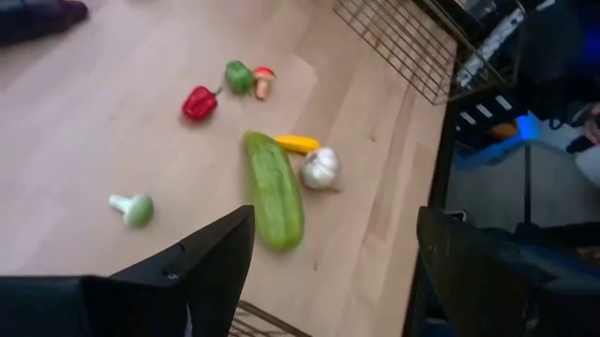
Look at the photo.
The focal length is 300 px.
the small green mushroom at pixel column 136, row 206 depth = 25.7 cm.
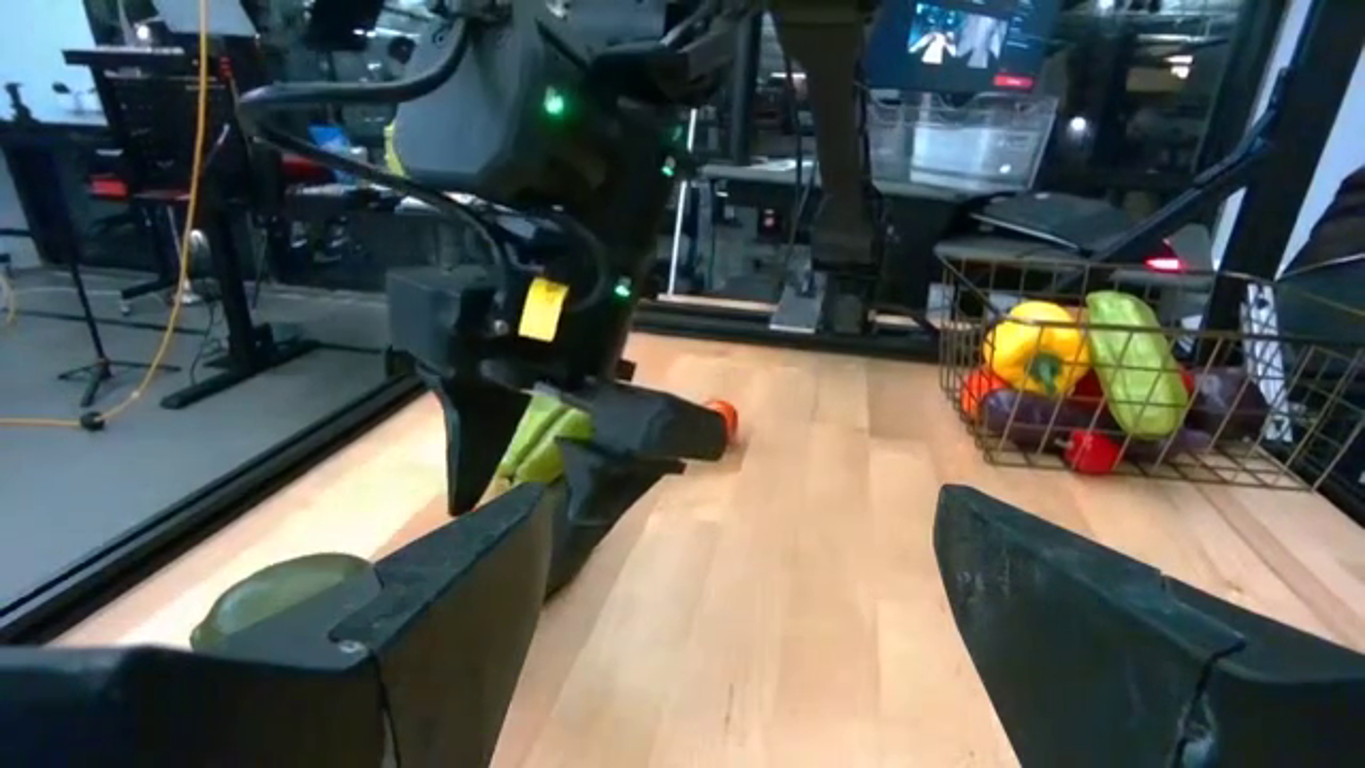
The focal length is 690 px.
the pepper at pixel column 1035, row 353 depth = 55.7 cm.
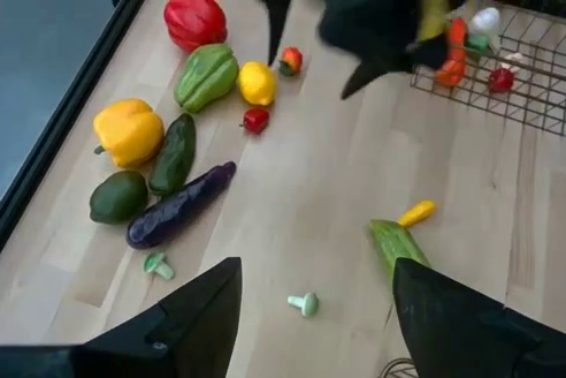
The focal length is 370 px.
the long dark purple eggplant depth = 44.2 cm.
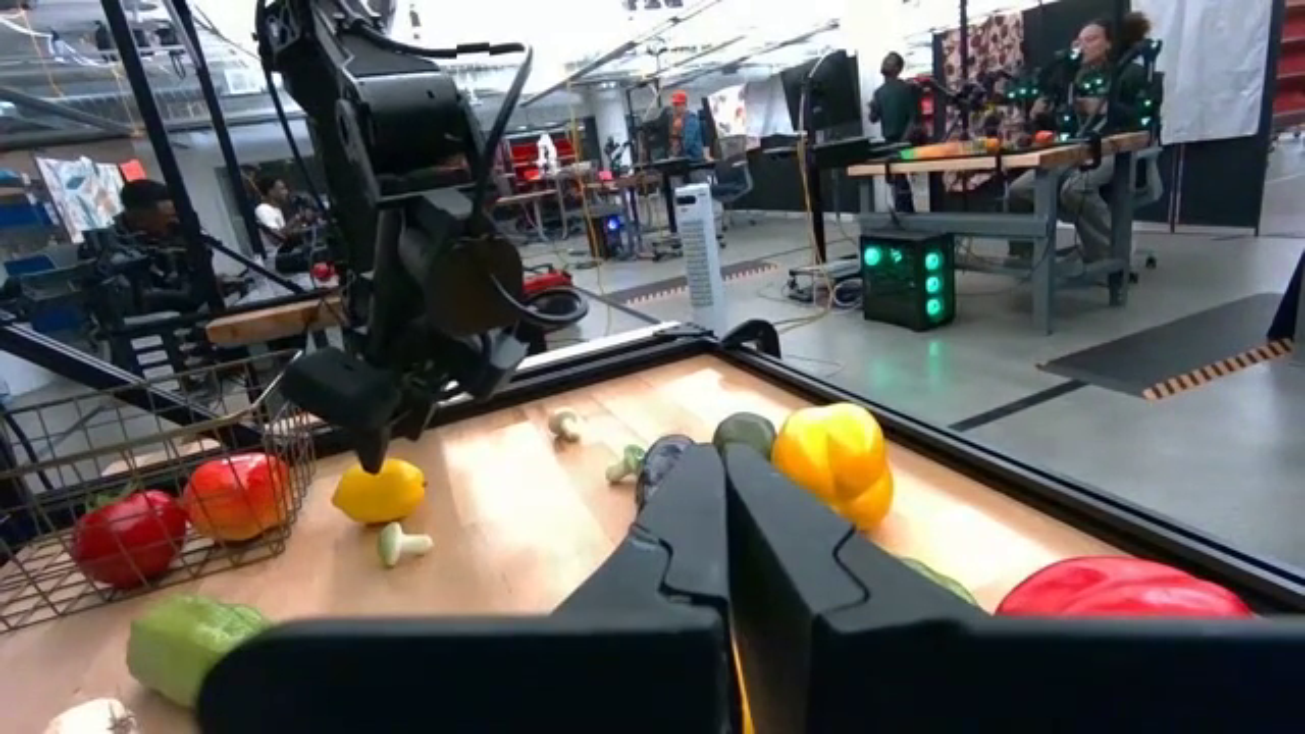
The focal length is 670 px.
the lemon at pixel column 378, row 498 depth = 52.4 cm.
